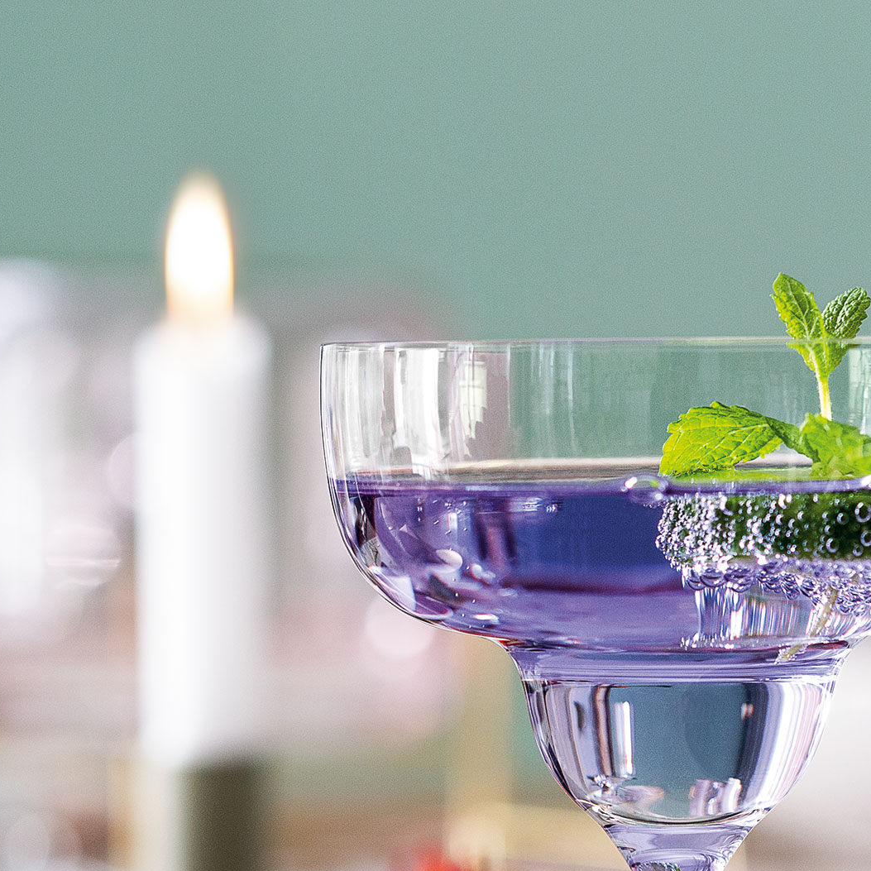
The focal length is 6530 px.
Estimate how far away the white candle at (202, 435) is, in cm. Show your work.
Edges: (202, 172), (202, 764)
True span ≈ 12.9 cm
Span in the image = 764 - 172 = 592 px
Distance from the camera = focal length * true span / span in the image = 6530 * 12.9 / 592 = 142.3 cm
